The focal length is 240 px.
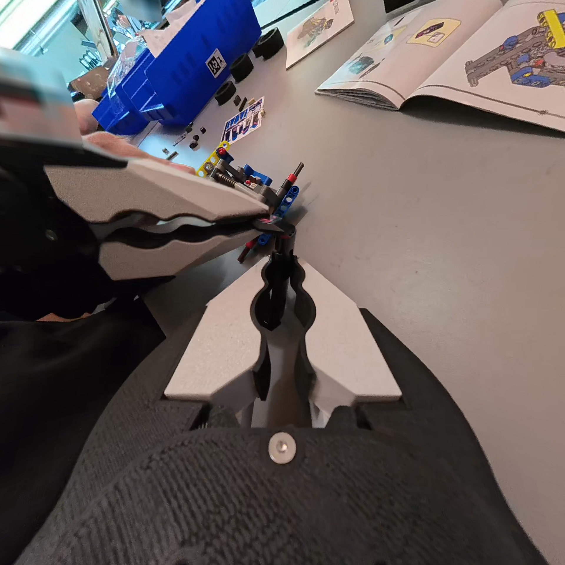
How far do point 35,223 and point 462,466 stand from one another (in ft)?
0.628

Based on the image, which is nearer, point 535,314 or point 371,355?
point 371,355

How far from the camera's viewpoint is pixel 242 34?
0.494 m

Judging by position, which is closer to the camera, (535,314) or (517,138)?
(535,314)

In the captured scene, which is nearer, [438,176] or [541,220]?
[541,220]

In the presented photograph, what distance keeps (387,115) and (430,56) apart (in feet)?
0.169

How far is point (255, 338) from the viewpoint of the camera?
80 millimetres

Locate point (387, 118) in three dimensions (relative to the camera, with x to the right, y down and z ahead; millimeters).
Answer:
(91, -141, 204)

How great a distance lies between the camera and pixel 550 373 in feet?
0.307

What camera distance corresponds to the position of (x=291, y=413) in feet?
0.451

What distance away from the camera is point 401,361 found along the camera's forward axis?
0.073m

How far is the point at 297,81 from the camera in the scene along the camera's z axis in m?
0.327

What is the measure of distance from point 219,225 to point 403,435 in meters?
0.113

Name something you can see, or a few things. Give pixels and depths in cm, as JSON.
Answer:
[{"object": "blue bin", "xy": [189, 70], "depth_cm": 46.2}, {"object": "sticker sheet", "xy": [244, 122], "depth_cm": 35.8}, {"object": "grey table", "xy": [428, 244], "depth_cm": 14.0}, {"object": "open instruction booklet", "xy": [458, 61], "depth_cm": 16.7}]

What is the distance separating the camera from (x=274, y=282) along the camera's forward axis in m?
0.131

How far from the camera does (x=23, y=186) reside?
4.36 inches

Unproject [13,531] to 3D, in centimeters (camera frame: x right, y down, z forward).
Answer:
(-14.6, 13.5, 12.8)

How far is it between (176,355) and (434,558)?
0.071 meters
